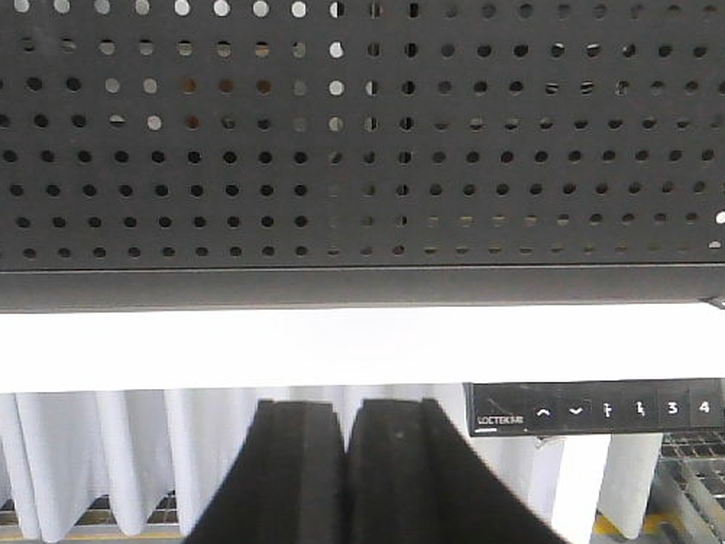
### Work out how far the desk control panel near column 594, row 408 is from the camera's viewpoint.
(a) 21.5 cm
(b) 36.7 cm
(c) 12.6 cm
b

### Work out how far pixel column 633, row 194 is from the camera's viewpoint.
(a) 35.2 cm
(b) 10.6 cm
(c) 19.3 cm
a

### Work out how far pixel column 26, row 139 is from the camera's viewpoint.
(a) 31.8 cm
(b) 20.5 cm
a

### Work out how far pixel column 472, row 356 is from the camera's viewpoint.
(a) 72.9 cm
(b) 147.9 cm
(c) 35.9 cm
c

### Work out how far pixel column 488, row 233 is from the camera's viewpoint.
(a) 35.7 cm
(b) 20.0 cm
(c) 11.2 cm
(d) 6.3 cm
a

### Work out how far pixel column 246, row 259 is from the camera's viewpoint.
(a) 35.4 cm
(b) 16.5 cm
a

